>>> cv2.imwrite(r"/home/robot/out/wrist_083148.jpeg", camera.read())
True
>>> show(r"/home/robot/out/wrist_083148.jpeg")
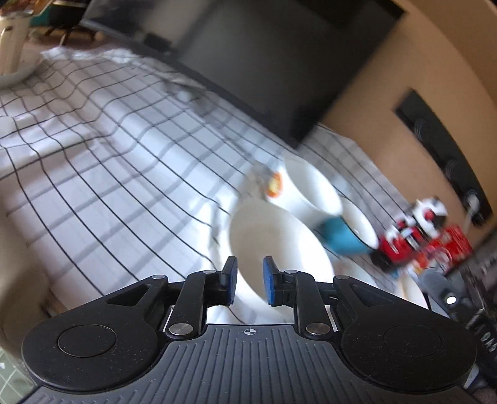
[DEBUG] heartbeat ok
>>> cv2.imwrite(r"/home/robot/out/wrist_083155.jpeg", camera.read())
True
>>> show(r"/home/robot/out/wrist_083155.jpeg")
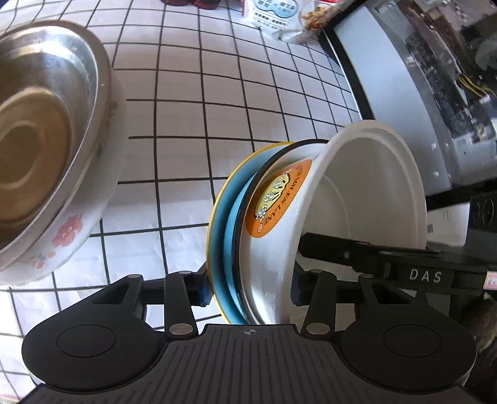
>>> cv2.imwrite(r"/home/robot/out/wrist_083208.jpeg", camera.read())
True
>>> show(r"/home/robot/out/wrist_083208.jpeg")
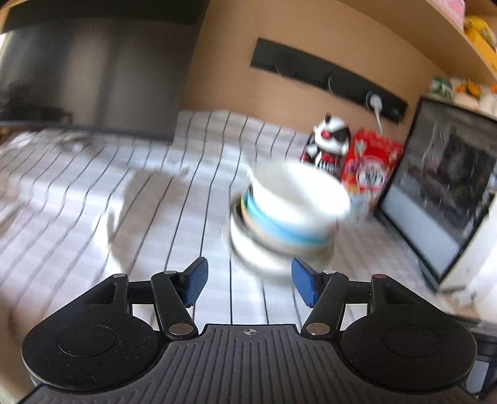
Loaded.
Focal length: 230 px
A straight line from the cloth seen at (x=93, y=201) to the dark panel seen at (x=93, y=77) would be 31.8 cm long.
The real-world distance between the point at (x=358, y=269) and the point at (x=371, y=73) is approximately 54.0 cm.
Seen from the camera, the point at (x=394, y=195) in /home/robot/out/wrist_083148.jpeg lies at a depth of 55.9 cm.
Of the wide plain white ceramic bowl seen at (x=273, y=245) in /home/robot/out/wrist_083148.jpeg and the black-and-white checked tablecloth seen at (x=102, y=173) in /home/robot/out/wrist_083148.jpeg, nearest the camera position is the black-and-white checked tablecloth.
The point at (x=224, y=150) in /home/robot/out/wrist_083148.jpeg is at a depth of 38.4 cm.
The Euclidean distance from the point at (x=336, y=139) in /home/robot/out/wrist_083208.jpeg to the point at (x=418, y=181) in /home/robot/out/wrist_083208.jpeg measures 27.4 cm.
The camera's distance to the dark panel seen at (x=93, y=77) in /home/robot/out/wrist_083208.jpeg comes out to 39.6 cm.
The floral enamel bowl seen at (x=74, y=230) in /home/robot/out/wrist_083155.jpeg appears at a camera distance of 11.1 cm.
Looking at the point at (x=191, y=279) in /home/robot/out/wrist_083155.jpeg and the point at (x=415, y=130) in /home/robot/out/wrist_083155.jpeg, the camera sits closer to the point at (x=191, y=279) in /home/robot/out/wrist_083155.jpeg.
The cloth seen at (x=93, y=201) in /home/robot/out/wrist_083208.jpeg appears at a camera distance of 34.1 cm.
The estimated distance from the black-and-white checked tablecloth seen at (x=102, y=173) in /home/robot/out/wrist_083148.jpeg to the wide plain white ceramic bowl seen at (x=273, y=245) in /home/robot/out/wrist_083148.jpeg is 25.6 cm.
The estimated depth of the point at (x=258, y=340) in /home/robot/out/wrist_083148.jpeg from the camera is 5.6 cm.
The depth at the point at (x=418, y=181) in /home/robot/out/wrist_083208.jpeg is 51.2 cm.
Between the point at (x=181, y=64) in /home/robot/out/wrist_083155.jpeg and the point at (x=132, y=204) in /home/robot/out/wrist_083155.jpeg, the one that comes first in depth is the point at (x=132, y=204) in /home/robot/out/wrist_083155.jpeg.
